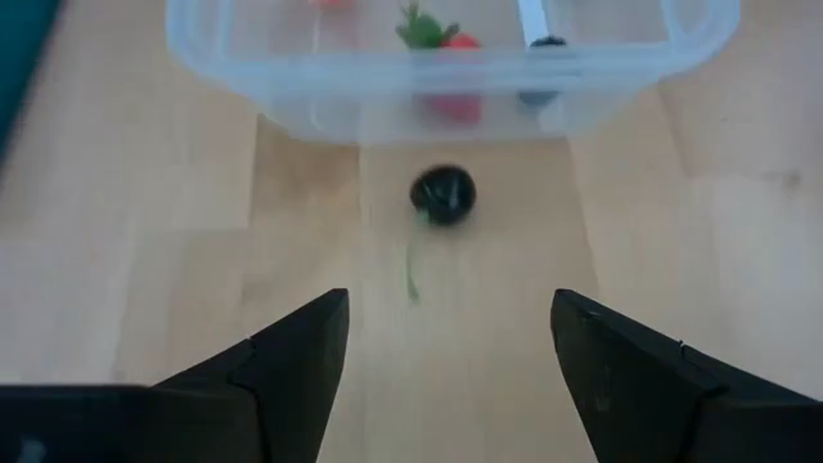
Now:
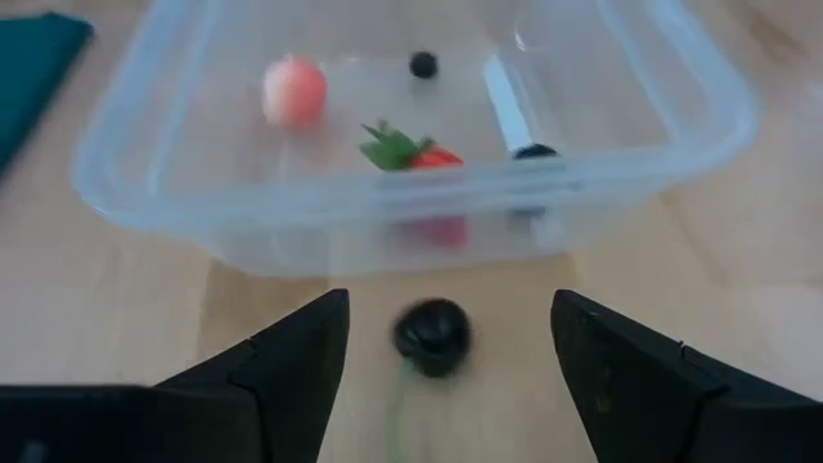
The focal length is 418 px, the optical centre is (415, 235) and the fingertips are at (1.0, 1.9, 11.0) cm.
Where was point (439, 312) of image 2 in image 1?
[452, 178]
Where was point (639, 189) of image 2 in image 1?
[630, 80]
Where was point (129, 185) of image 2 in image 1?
[205, 45]
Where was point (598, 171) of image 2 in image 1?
[601, 62]
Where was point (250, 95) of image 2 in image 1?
out of view
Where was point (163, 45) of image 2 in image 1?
out of view
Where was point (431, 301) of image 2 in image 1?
[446, 168]
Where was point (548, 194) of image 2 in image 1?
[556, 81]
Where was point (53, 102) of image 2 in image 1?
out of view
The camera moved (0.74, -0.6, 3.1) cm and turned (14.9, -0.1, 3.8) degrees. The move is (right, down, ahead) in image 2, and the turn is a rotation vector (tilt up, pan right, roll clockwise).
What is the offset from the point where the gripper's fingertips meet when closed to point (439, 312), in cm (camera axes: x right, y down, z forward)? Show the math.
Match in image 1: (452, 178)
Lens distortion: small
Corrected for the turn = (452, 178) rotated by (-14.9, 0.1, -3.8) degrees = (452, 285)
Parallax in y = 285 - 312 = -27 px
Pixels from centre = 285 - 235 = 50 px
Depth = (focal length × move down - pixels from centre × move ahead) / parallax = (418 × (-0.6) - 50 × 3.1) / (-27) = (-250.8 - 155) / (-27) = -405.8 / (-27) = 15.0 cm
Right of the camera = (x - centre x) × depth / focal length = (439 - 415) × 15.0 / 418 = 0.9 cm
Down from the camera = (y - centre y) × depth / focal length = (312 - 235) × 15.0 / 418 = 2.8 cm
From the fingertips = (right, down, depth) - fingertips = (0.9, 2.8, 15.0) - (1.0, 1.9, 11.0) = (-0.1, 0.9, 4.0) cm
Is that point where the fingertips would close? no
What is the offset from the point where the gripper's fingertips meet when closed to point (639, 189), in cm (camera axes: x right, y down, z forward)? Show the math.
Match in image 1: (630, 80)
Lens distortion: small
Corrected for the turn = (630, 80) rotated by (-14.9, 0.1, -3.8) degrees = (611, 182)
Parallax in x = 611 - 639 = -28 px
Pixels from centre = 611 - 415 = 196 px
Depth = (focal length × move right - pixels from centre × move ahead) / parallax = (418 × 0.74 - 196 × 3.1) / (-28) = (309.32 - 607.6) / (-28) = -298.28 / (-28) = 10.7 cm
Right of the camera = (x - centre x) × depth / focal length = (639 - 415) × 10.7 / 418 = 5.7 cm
Down from the camera = (y - centre y) × depth / focal length = (189 - 235) × 10.7 / 418 = -1.2 cm
From the fingertips = (right, down, depth) - fingertips = (5.7, -1.2, 10.7) - (1.0, 1.9, 11.0) = (4.7, -3.1, -0.3) cm
Is that point where the fingertips would close? no
